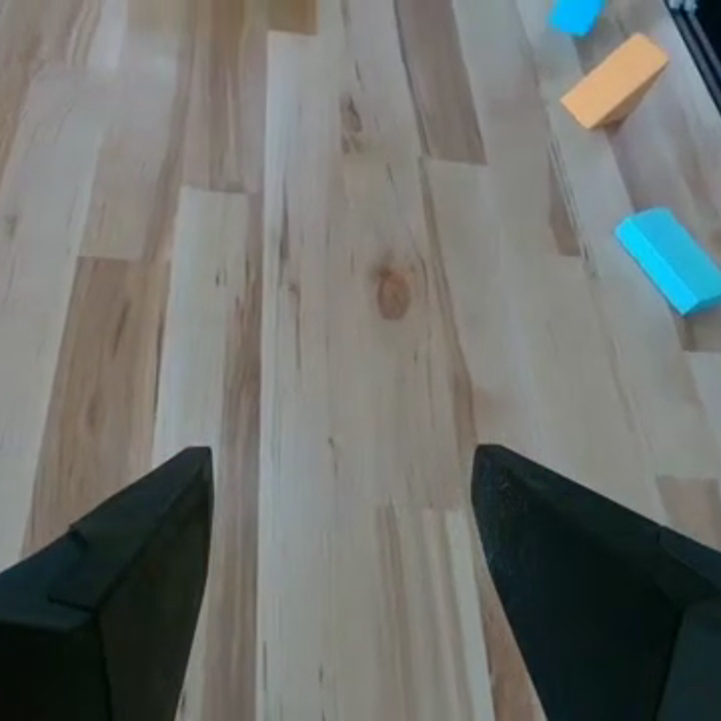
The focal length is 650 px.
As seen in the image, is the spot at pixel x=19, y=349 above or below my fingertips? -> above
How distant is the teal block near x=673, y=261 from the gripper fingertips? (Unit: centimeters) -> 31.8
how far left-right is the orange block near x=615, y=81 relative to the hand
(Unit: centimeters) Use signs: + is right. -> +19.3
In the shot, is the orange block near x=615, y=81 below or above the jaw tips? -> above
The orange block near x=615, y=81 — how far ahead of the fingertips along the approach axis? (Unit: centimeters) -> 34.8
